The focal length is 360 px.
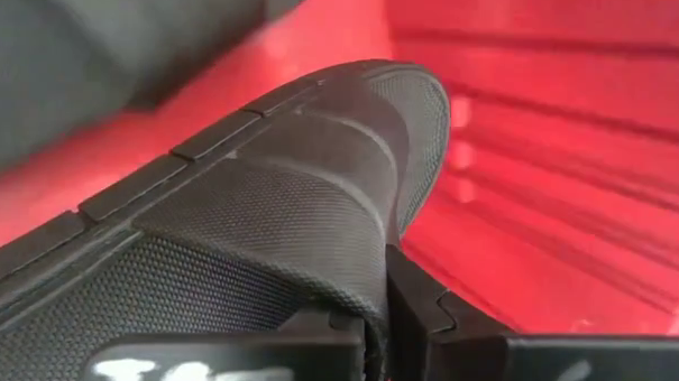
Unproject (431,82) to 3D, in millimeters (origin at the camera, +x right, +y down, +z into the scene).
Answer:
(37, -43, 146)

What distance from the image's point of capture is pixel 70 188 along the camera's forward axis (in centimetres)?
19.3

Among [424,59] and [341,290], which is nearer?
[341,290]

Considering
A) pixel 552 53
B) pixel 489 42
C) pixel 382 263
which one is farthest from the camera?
pixel 489 42

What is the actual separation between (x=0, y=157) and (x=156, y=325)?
5.21 inches

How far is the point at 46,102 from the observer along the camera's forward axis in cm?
14.8

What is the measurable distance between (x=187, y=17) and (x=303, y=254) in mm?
121

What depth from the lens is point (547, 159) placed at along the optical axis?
0.206 metres

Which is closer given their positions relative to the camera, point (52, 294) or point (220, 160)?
point (52, 294)

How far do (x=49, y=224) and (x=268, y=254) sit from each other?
49 millimetres

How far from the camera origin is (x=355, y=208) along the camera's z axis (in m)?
0.092

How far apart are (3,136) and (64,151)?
39mm

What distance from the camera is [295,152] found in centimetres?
9.7

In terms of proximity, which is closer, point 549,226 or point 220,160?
point 220,160

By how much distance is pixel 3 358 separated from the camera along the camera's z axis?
60mm

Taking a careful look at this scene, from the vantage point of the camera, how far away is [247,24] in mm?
167

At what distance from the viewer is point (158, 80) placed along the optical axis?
0.541ft

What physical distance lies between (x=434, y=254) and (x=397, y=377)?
228mm

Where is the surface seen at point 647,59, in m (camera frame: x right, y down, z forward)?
(0.121, -0.051, 0.144)

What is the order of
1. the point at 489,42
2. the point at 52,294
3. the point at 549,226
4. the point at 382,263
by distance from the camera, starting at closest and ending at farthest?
the point at 52,294
the point at 382,263
the point at 489,42
the point at 549,226

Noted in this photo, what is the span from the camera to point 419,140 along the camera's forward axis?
0.149 m

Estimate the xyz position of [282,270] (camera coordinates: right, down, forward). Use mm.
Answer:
(-12, 16, 73)

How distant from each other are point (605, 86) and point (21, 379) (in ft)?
0.703
